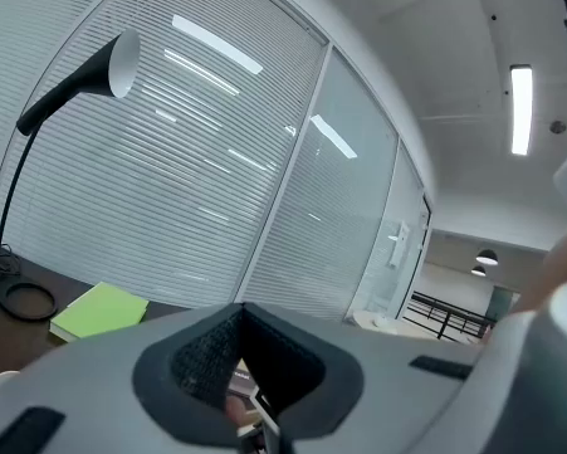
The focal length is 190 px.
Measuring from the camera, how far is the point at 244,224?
0.81m

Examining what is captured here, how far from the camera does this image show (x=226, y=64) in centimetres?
60.7

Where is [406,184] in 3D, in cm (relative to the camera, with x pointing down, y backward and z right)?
(-43.3, -192.2, 133.6)

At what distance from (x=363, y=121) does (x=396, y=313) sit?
2825mm

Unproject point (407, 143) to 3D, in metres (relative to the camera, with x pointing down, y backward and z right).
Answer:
(-0.841, -1.818, 1.353)

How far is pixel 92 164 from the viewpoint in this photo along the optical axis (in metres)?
0.41

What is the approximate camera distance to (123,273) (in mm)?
544

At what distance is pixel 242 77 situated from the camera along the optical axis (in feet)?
2.17

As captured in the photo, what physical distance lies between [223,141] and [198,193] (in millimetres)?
231

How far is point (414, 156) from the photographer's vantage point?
77.01 inches

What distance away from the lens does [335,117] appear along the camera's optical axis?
1046 millimetres

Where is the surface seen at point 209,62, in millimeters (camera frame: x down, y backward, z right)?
(-662, -561, -263)

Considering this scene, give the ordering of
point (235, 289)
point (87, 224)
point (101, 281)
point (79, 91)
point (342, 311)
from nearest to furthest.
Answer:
point (79, 91)
point (87, 224)
point (101, 281)
point (235, 289)
point (342, 311)

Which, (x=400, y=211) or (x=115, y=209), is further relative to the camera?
(x=400, y=211)

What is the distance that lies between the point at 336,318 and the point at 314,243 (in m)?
0.79

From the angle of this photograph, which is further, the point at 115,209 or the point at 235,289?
the point at 235,289

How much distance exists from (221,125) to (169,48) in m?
0.38

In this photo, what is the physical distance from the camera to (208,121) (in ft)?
2.04

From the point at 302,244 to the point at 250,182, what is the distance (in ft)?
1.48

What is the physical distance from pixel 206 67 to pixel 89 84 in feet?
1.75

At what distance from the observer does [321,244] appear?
115.0 cm

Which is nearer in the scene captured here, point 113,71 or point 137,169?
point 113,71

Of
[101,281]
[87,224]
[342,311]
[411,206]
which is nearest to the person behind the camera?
[87,224]
